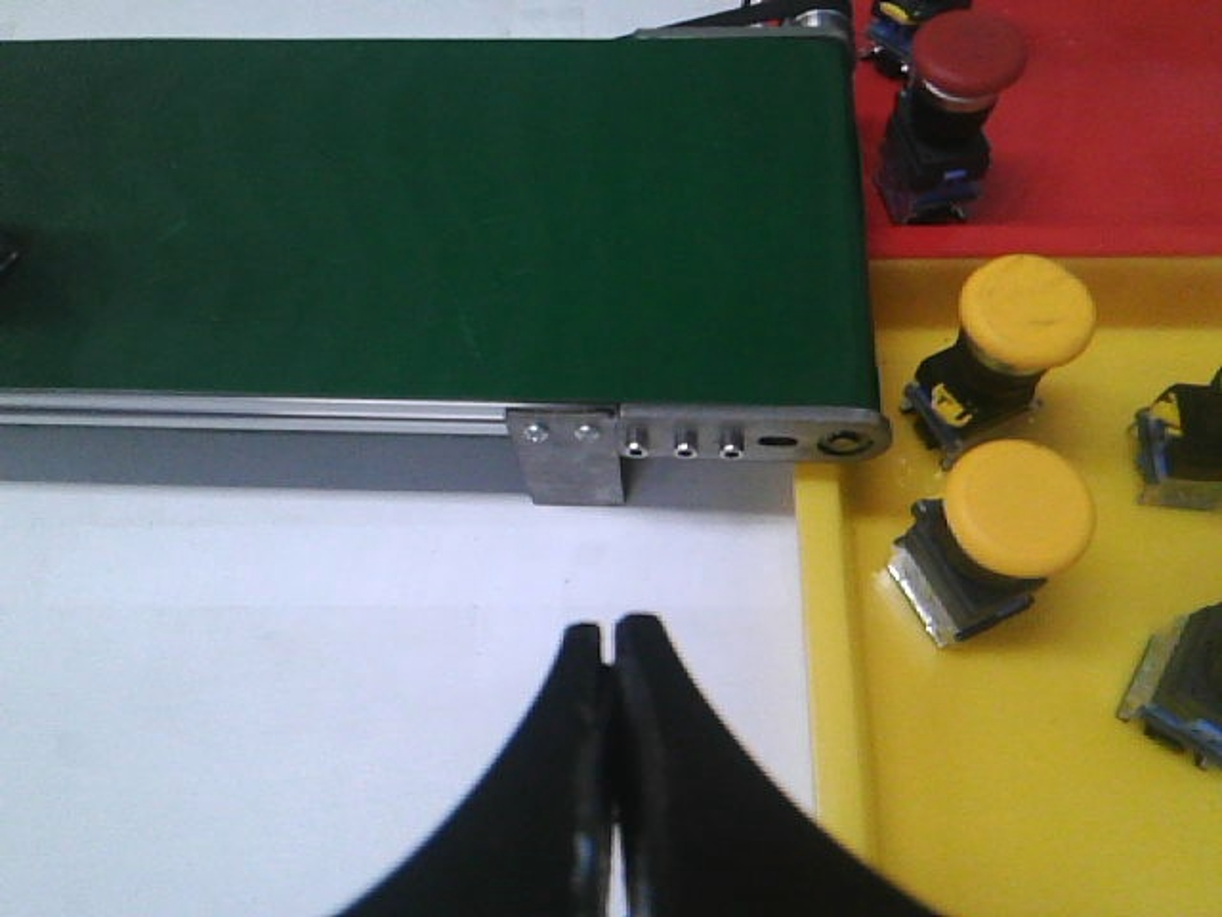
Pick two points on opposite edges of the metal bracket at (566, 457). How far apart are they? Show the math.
Actual span ≈ 3.2 cm
Edges: (518, 457), (617, 457)
Span in the image = 617 − 518 = 99 px
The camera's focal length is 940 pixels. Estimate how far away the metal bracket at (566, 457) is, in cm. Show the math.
Depth = focal length × actual span / span in the image = 940 × 3.2 / 99 = 30.4 cm
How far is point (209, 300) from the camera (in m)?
0.301
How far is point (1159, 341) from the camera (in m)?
0.356
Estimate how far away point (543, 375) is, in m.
0.284
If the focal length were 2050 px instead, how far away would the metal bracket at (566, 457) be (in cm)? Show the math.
Depth = focal length × actual span / span in the image = 2050 × 3.2 / 99 = 66.3 cm
